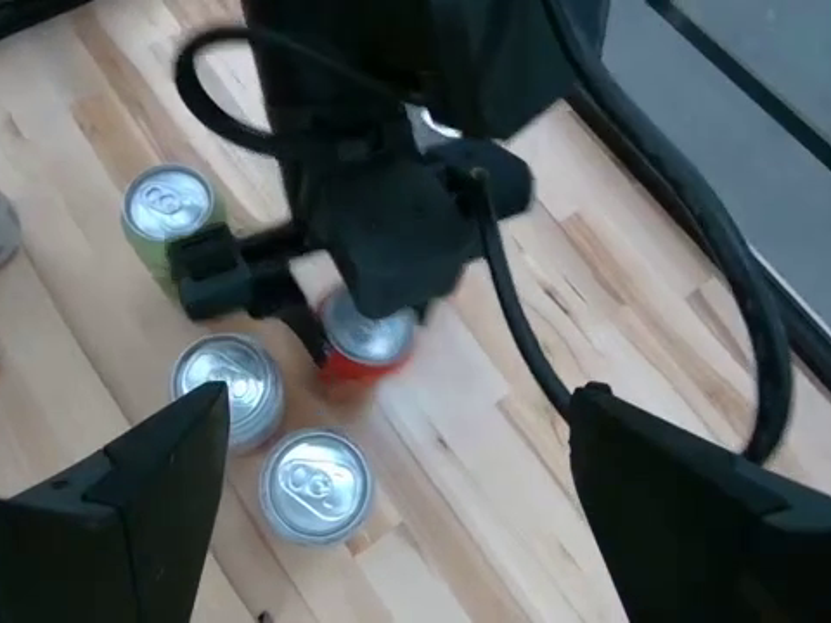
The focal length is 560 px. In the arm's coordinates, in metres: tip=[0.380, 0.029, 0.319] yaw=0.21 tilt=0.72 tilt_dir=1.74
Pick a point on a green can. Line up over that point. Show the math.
Green can: at (173, 206)
Spot straight below the gripper: (357, 481)
Offset right in the image ≈ -0.114 m
Offset up in the image ≈ 0.160 m
Image right, in the arm's axes = (cos(yaw), sin(yaw)) = (cos(0.21), sin(0.21)) = (0.978, 0.208)
Image up, in the arm's axes = (-sin(yaw), cos(yaw)) = (-0.208, 0.978)
Move = offset right × image right + offset up × image up = -0.114 × (0.978, 0.208) + 0.160 × (-0.208, 0.978) = (-0.145, 0.133) m
Target = tip + move = (0.380, 0.029) + (-0.145, 0.133) = (0.235, 0.162) m
Length of the move = √((-0.145)² + 0.133²) = 0.197 m
Lined up before the move (within 0.02 m)? 0.197 ≥ 0.02, so no
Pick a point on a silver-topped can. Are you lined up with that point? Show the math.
Silver-topped can: at (315, 475)
Spot straight below the gripper: (357, 481)
Offset right in the image ≈ -0.023 m
Offset up in the image ≈ 0.003 m
Image right, in the arm's axes = (cos(yaw), sin(yaw)) = (cos(0.21), sin(0.21)) = (0.978, 0.208)
Image up, in the arm's axes = (-sin(yaw), cos(yaw)) = (-0.208, 0.978)
Move = offset right × image right + offset up × image up = -0.023 × (0.978, 0.208) + 0.003 × (-0.208, 0.978) = (-0.023, -0.002) m
Target = tip + move = (0.380, 0.029) + (-0.023, -0.002) = (0.357, 0.027) m
Length of the move = √((-0.023)² + (-0.002)²) = 0.023 m
Lined up (within 0.02 m)? 0.023 ≥ 0.02, so no
